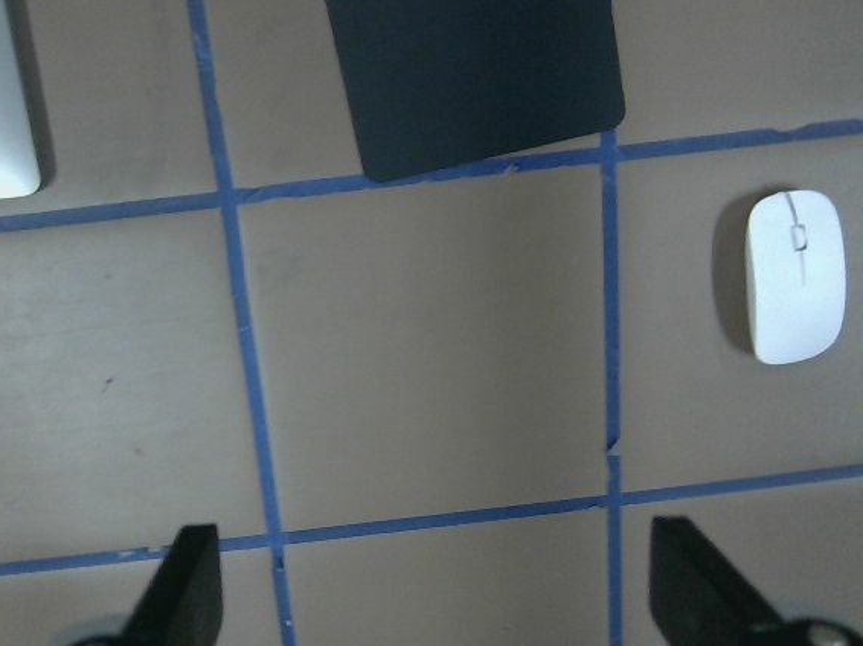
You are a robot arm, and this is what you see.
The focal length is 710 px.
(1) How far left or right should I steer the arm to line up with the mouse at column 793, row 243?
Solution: right by 9.6 in
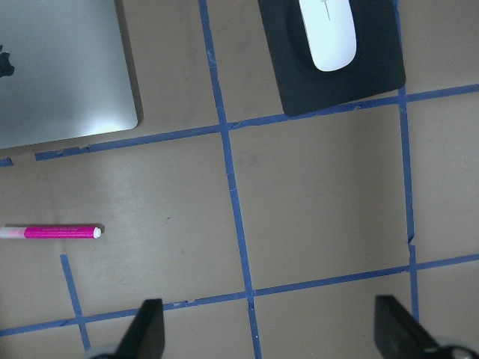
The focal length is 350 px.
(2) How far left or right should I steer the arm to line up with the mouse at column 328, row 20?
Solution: right by 3.7 in
